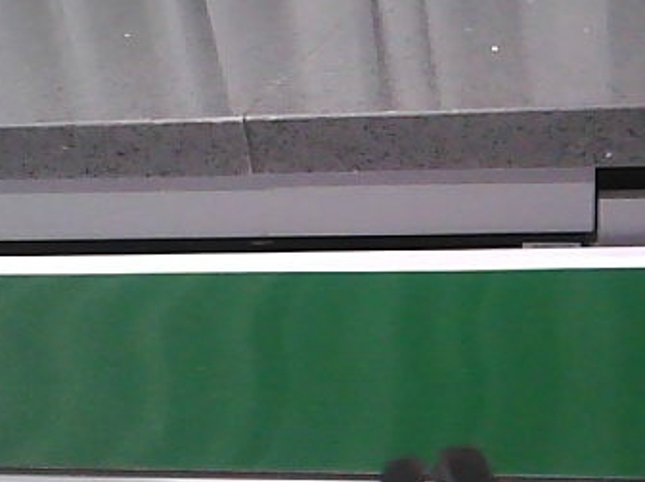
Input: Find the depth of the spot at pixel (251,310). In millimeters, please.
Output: 422 millimeters.
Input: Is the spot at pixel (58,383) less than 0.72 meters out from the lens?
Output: Yes.
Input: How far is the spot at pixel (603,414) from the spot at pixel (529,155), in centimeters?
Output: 28 centimeters.
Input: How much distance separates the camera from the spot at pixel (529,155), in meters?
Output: 0.58 meters.
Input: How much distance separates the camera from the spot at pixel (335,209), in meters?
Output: 0.64 meters.
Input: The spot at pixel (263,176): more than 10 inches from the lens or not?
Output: Yes.
